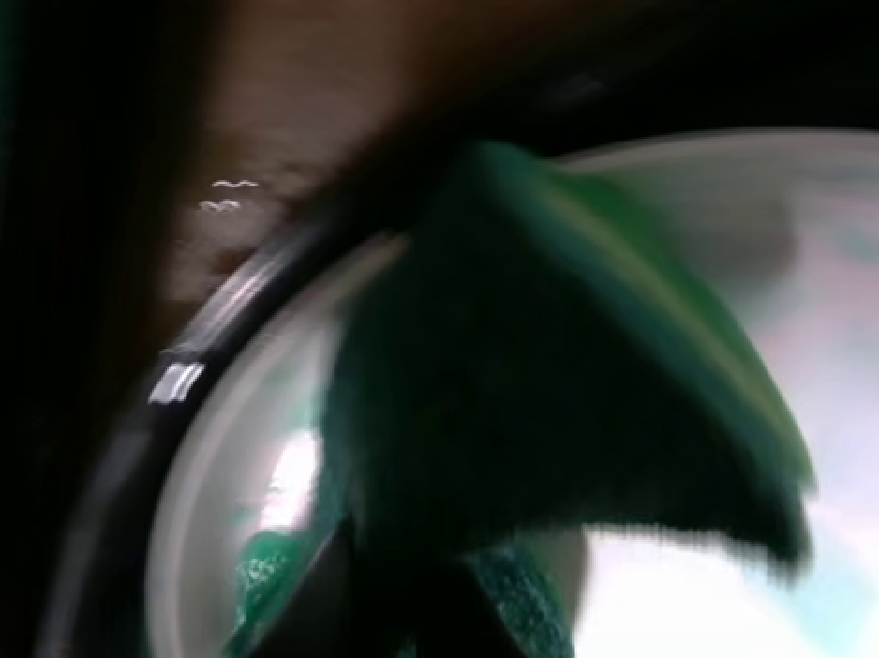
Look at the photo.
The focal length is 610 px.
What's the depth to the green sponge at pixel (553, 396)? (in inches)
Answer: I'd say 4.2in.
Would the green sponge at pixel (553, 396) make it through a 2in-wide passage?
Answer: no
